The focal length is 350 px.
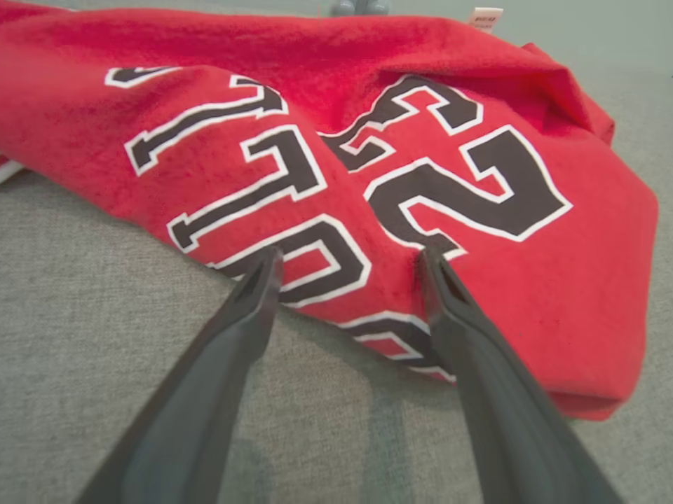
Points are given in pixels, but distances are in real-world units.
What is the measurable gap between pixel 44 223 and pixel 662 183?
0.363 m

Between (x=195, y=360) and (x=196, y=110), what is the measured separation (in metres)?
0.086

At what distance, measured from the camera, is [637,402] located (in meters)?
0.145

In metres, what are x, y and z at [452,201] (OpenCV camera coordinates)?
(0.046, -0.020, 0.133)

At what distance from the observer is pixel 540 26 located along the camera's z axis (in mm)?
615

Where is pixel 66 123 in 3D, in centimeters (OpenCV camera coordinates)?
(-9.3, -4.5, 11.4)

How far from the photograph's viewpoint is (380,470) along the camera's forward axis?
11.3cm

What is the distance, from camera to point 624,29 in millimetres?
661

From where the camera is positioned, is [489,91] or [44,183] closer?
[44,183]

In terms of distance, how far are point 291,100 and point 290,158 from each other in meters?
0.054

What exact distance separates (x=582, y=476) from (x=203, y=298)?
11.4cm

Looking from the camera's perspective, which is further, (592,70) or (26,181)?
(592,70)

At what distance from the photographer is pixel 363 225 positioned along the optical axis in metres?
0.114

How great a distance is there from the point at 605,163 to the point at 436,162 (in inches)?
3.27

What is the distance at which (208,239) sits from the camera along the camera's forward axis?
12.1cm

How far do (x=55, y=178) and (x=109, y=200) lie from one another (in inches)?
0.81

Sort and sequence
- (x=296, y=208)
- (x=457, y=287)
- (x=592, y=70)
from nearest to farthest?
(x=457, y=287) → (x=296, y=208) → (x=592, y=70)

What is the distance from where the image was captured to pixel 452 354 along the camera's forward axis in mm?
85

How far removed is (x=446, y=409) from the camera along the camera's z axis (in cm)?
12.6

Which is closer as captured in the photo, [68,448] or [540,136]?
[68,448]

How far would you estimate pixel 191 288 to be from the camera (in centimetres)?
12.5

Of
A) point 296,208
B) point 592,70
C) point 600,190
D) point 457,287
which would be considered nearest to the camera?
point 457,287

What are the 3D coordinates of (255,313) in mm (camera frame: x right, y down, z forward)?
(-20, 15, 86)
